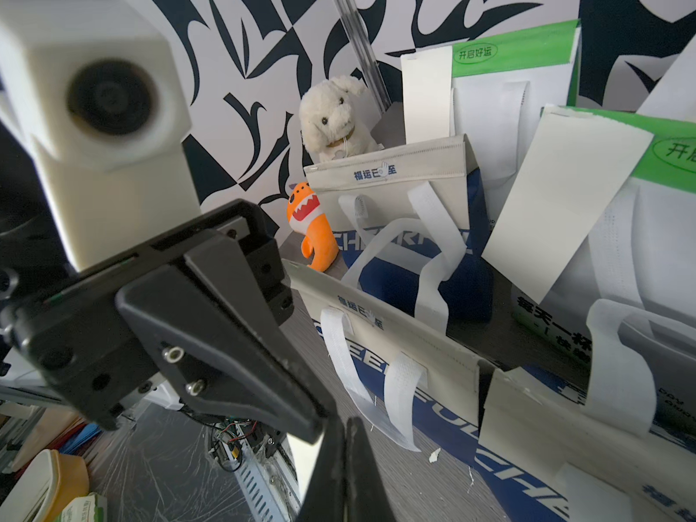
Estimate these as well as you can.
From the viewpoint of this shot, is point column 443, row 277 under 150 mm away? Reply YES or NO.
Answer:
NO
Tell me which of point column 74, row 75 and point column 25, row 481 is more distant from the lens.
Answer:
point column 25, row 481
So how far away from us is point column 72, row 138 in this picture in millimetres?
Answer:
approximately 80 mm
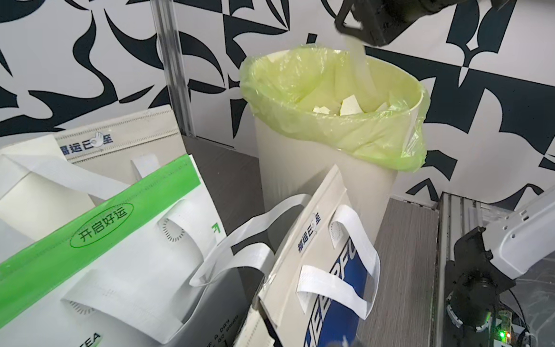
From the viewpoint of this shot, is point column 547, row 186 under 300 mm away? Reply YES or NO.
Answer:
NO
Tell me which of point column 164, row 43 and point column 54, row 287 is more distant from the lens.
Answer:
point column 164, row 43
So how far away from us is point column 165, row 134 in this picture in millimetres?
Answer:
approximately 451 mm
